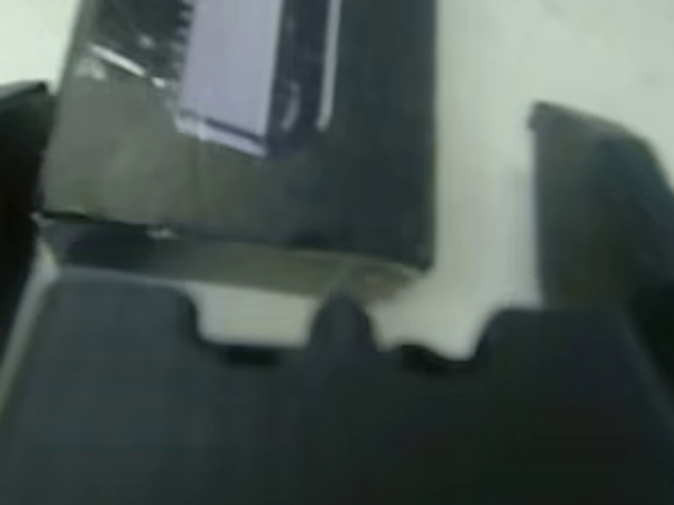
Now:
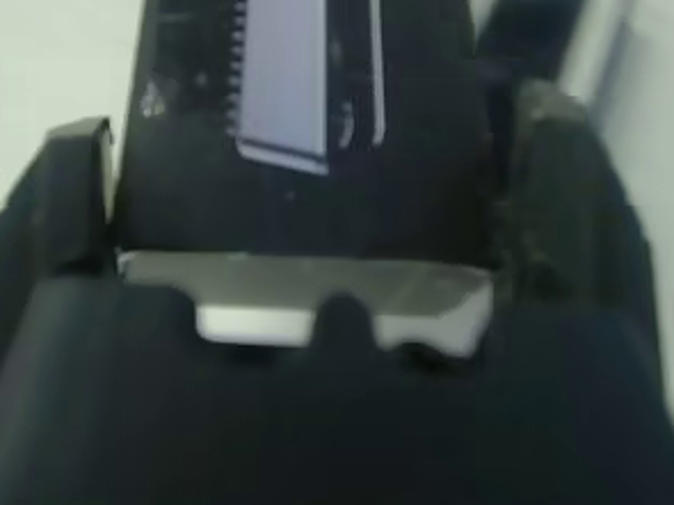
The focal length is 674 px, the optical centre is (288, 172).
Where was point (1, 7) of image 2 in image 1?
out of view
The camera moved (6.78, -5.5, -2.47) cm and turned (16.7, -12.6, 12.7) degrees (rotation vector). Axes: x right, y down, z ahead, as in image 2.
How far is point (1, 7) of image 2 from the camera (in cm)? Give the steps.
Same point in image 1: out of view, so can't triangulate
Estimated depth ≈ 27.6 cm
